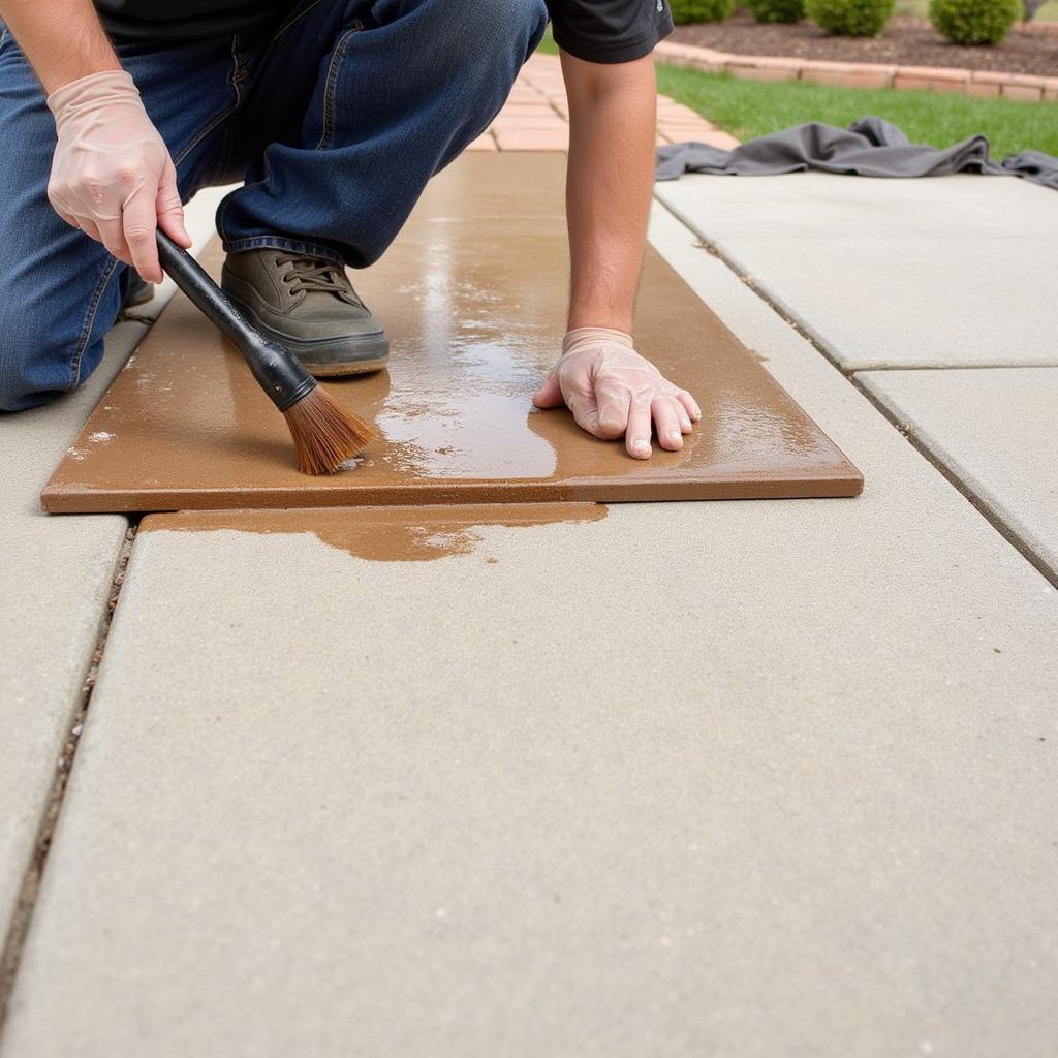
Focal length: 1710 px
* **depth at the latex glove near column 114, row 169:** 1.38 metres
* **3D distance between the brown sneaker near column 306, row 310 and the latex glove near column 114, row 169:** 0.28 metres
* **measured distance the paint brush near column 274, row 372 to the stained concrete slab near column 448, row 389:** 0.22 metres
* **width (the brown sneaker near column 306, row 310):** 0.09 metres
* **more distant of the brown sneaker near column 306, row 310 / the paint brush near column 274, row 372:** The brown sneaker
* **the latex glove near column 114, row 169 width (real):** 0.11 metres
